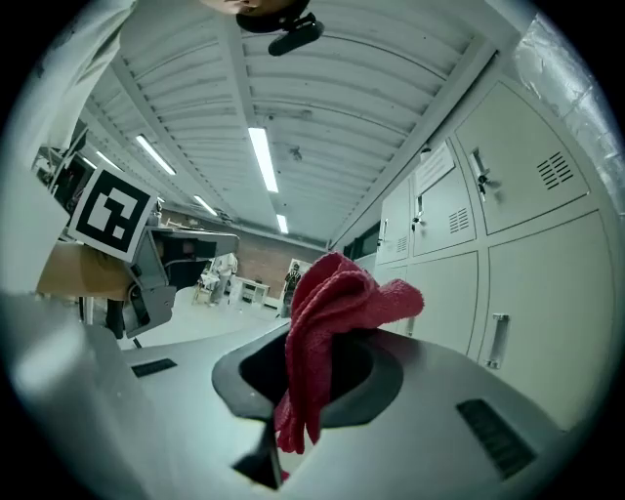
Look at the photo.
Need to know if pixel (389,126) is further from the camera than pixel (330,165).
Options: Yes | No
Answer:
No
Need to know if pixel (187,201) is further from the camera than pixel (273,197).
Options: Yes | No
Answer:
Yes
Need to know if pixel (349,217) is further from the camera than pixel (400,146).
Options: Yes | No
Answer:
Yes
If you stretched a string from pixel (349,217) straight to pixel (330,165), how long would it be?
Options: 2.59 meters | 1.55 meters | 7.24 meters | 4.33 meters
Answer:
1.55 meters
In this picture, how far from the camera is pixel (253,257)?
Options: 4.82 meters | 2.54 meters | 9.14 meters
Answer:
4.82 meters
